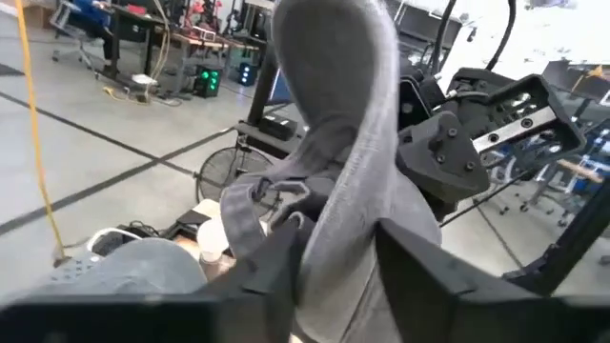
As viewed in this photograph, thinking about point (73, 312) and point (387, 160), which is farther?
point (387, 160)

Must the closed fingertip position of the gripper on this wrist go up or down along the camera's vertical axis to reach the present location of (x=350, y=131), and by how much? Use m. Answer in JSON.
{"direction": "up", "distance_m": 0.038}

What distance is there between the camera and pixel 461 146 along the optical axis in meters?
0.195

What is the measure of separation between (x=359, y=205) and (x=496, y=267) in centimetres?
355.6

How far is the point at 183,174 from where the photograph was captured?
2691mm

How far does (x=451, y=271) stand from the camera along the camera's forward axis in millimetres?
67

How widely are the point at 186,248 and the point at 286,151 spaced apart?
0.512 m

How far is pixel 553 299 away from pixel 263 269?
0.166 ft

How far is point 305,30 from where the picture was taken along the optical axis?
0.122 m

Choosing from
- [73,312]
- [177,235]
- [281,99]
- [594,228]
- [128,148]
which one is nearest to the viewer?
[73,312]

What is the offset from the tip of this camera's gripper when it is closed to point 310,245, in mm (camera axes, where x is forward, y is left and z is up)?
(-19, 9, -2)

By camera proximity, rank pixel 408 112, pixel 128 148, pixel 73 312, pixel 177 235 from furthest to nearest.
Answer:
pixel 128 148 > pixel 177 235 > pixel 408 112 > pixel 73 312

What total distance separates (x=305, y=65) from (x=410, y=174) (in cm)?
8.4

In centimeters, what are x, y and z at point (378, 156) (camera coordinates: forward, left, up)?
(9.7, -2.2, 0.6)

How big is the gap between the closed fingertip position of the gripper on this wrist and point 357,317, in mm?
34

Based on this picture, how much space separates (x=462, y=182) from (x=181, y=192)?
2.521 metres

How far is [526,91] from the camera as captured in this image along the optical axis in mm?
203

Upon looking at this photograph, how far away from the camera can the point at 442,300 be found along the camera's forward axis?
6.2cm

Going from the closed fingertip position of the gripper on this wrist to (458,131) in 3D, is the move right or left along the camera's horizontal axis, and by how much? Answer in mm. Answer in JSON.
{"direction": "right", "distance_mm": 87}

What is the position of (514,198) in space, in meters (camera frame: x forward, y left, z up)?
(5.193, -3.510, -0.408)

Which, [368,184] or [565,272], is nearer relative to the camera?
[368,184]

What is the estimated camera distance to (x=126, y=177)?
94.16 inches

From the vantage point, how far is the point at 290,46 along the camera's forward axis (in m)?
0.128

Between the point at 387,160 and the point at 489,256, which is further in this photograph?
the point at 489,256

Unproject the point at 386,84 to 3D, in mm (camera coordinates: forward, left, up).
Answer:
(100, -26, 29)

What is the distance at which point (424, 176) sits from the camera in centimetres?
17.1

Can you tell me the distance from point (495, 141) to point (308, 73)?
14.4 cm
